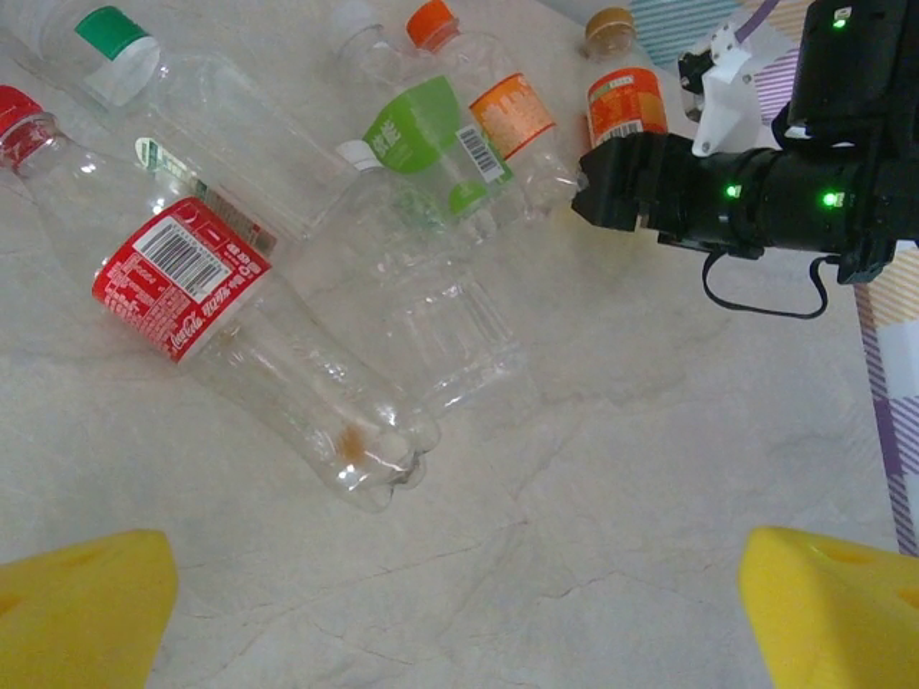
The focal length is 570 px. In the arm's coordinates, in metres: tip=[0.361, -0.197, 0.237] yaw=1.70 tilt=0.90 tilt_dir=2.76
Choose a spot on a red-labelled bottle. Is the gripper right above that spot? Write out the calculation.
Red-labelled bottle: pixel (246, 339)
Spot straight below the gripper: (218, 535)
Error right in the picture ≈ -0.005 m (as if seen from straight overhead; perspective puts the point's pixel right of the landing spot)
Error up in the picture ≈ 0.082 m
Picture right, in the arm's axes = (cos(yaw), sin(yaw)) = (cos(1.70), sin(1.70)) = (-0.129, 0.992)
Picture up, in the arm's axes = (-sin(yaw), cos(yaw)) = (-0.992, -0.129)
Move = error right × picture right + error up × picture up = -0.005 × (-0.129, 0.992) + 0.082 × (-0.992, -0.129) = (-0.081, -0.016) m
Goal = tip + move = (0.361, -0.197) + (-0.081, -0.016) = (0.280, -0.213) m
Distance to move = √((-0.081)² + (-0.016)²) = 0.083 m
Lined up (within 0.02 m)? 0.083 ≥ 0.02, so no
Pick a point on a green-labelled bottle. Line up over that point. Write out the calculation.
Green-labelled bottle: pixel (424, 142)
Spot straight below the gripper: (218, 535)
Error right in the picture ≈ 0.076 m
Error up in the picture ≈ 0.208 m
Picture right, in the arm's axes = (cos(yaw), sin(yaw)) = (cos(1.70), sin(1.70)) = (-0.129, 0.992)
Picture up, in the arm's axes = (-sin(yaw), cos(yaw)) = (-0.992, -0.129)
Move = error right × picture right + error up × picture up = 0.076 × (-0.129, 0.992) + 0.208 × (-0.992, -0.129) = (-0.216, 0.049) m
Goal = tip + move = (0.361, -0.197) + (-0.216, 0.049) = (0.145, -0.148) m
Distance to move = √((-0.216)² + 0.049²) = 0.221 m
Lined up before moving (within 0.02 m)? 0.221 ≥ 0.02, so no
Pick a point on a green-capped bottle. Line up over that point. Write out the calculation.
Green-capped bottle: pixel (187, 122)
Spot straight below the gripper: (218, 535)
Error right in the picture ≈ -0.041 m
Error up in the picture ≈ 0.188 m
Picture right, in the arm's axes = (cos(yaw), sin(yaw)) = (cos(1.70), sin(1.70)) = (-0.129, 0.992)
Picture up, in the arm's axes = (-sin(yaw), cos(yaw)) = (-0.992, -0.129)
Move = error right × picture right + error up × picture up = -0.041 × (-0.129, 0.992) + 0.188 × (-0.992, -0.129) = (-0.181, -0.065) m
Goal = tip + move = (0.361, -0.197) + (-0.181, -0.065) = (0.180, -0.262) m
Distance to move = √((-0.181)² + (-0.065)²) = 0.192 m
Lined up before moving (within 0.02 m)? 0.192 ≥ 0.02, so no
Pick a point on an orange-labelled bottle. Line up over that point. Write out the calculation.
Orange-labelled bottle: pixel (503, 108)
Spot straight below the gripper: (218, 535)
Error right in the picture ≈ 0.129 m
Error up in the picture ≈ 0.251 m
Picture right, in the arm's axes = (cos(yaw), sin(yaw)) = (cos(1.70), sin(1.70)) = (-0.129, 0.992)
Picture up, in the arm's axes = (-sin(yaw), cos(yaw)) = (-0.992, -0.129)
Move = error right × picture right + error up × picture up = 0.129 × (-0.129, 0.992) + 0.251 × (-0.992, -0.129) = (-0.266, 0.096) m
Goal = tip + move = (0.361, -0.197) + (-0.266, 0.096) = (0.095, -0.101) m
Distance to move = √((-0.266)² + 0.096²) = 0.283 m
Lined up before moving (within 0.02 m)? 0.283 ≥ 0.02, so no
